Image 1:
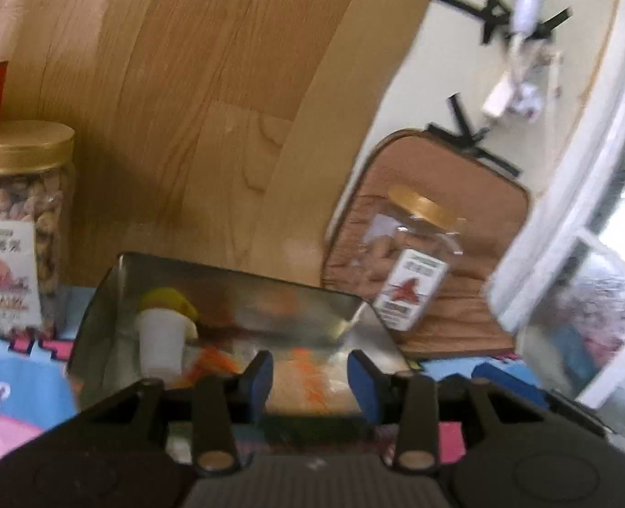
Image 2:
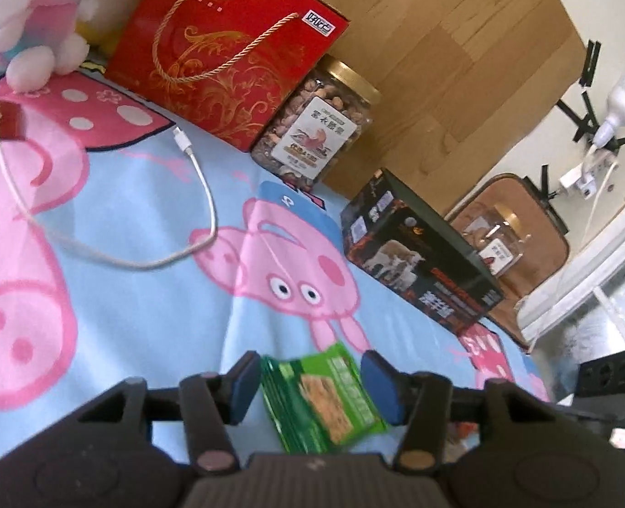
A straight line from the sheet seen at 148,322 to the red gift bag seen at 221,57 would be 11 in long.
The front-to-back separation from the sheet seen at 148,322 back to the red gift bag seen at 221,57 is 6 in.
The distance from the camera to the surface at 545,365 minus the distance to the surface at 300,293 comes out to 17 in.
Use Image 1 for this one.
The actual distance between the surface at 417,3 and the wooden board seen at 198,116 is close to 10 in.
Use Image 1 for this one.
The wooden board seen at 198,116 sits 12 in from the camera.
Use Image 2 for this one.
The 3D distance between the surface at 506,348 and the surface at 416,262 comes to 13 in.
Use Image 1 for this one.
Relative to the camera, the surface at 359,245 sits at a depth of 16 in.
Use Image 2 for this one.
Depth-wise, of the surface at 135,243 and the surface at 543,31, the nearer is the surface at 135,243.
